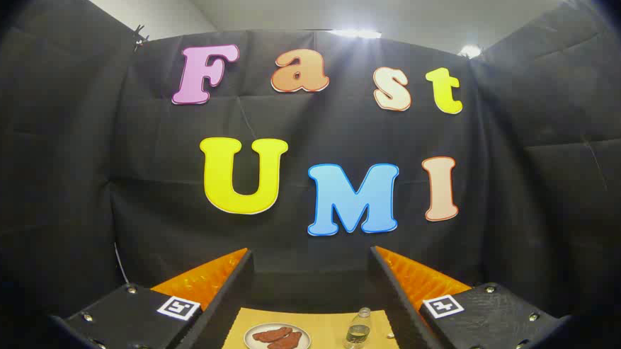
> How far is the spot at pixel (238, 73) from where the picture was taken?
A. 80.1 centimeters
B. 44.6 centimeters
A
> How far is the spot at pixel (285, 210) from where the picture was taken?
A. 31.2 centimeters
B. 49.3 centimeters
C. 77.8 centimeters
C
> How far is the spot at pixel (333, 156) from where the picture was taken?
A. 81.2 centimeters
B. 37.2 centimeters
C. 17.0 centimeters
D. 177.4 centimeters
A
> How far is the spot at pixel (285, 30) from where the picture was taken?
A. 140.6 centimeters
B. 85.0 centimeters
B
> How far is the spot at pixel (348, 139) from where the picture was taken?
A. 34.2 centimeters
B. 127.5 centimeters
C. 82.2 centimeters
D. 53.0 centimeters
C
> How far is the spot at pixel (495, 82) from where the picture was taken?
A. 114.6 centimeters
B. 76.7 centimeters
B
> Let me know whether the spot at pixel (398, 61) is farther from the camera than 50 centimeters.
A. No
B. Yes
B
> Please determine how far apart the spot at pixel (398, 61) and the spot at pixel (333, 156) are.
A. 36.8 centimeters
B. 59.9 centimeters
B
